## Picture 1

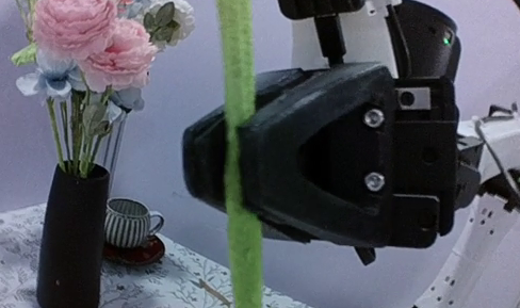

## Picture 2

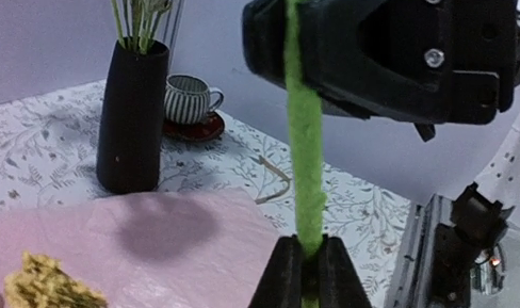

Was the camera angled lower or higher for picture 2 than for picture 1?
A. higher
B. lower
B
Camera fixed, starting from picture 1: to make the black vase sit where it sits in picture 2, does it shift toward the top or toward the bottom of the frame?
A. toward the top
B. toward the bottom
A
